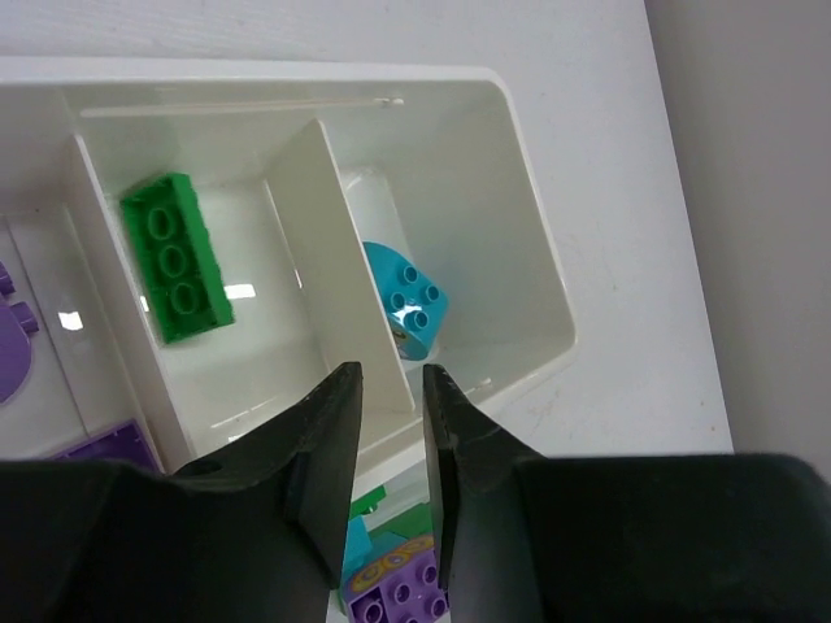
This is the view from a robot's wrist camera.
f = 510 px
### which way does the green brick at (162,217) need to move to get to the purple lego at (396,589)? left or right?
Right

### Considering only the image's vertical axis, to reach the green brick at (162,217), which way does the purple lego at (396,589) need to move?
Up

